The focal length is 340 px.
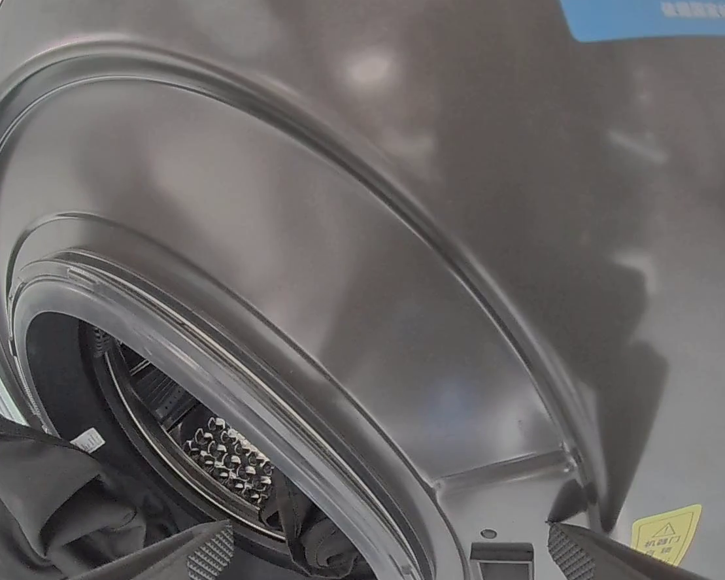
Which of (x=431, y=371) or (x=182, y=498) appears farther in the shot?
(x=182, y=498)

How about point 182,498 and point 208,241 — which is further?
point 182,498

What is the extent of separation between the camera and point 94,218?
9.6 centimetres

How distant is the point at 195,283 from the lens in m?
0.089

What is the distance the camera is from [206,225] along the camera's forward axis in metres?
0.080

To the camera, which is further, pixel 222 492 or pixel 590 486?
pixel 222 492

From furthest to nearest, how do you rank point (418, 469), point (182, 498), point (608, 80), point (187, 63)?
point (182, 498), point (418, 469), point (187, 63), point (608, 80)

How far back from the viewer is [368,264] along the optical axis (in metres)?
0.070

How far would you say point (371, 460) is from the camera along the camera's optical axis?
90mm

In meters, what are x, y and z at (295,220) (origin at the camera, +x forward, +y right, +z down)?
(0.071, -0.014, -0.015)

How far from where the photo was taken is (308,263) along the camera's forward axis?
0.241 ft

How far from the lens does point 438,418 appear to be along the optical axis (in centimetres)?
7.6

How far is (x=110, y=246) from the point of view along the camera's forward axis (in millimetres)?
98

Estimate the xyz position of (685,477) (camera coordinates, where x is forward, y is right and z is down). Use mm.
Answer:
(52, 78, 41)

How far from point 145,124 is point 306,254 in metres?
0.054

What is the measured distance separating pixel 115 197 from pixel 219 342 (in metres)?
0.054

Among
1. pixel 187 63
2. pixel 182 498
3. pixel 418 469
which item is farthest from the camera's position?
pixel 182 498

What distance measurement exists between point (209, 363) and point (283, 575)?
0.279 m

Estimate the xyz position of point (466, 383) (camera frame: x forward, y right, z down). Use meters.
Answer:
(0.071, 0.023, 0.020)

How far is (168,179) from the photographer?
0.078 meters

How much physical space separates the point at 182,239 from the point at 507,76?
0.081 meters

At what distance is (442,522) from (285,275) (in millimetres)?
86

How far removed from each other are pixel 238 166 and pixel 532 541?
0.127 m
